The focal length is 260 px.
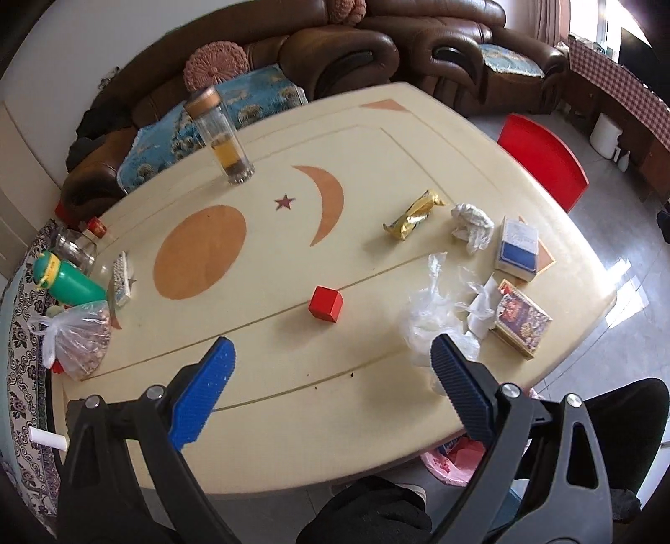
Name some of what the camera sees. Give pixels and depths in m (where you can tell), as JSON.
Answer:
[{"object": "clear plastic bag", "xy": [434, 317]}, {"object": "green bottle", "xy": [68, 279]}, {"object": "cream table", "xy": [269, 388], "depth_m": 0.274}, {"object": "red cube", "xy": [325, 304], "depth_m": 0.285}, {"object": "jar", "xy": [77, 246]}, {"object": "crumpled tissue", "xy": [472, 223], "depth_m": 0.305}]

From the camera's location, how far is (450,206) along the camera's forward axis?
0.360 metres

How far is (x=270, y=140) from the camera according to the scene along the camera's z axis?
0.538 metres

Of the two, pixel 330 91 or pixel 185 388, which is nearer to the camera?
pixel 185 388

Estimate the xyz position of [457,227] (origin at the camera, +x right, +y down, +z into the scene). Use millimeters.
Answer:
(170, -58, 328)

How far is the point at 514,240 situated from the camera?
29.0 centimetres

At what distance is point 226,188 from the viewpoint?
475 mm

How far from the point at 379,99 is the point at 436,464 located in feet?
2.787

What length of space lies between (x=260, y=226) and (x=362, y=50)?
37.40 inches

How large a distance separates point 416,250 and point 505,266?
126 mm

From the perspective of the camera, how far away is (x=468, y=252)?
0.307m

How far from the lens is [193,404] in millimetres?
71

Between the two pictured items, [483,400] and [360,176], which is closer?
[483,400]

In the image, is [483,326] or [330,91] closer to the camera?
[483,326]

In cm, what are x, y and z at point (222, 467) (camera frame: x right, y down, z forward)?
(-14.1, 24.8, 22.7)

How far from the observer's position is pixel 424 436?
22.1 centimetres

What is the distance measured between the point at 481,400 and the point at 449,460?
20.14 inches

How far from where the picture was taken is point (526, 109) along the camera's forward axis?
115.2 centimetres
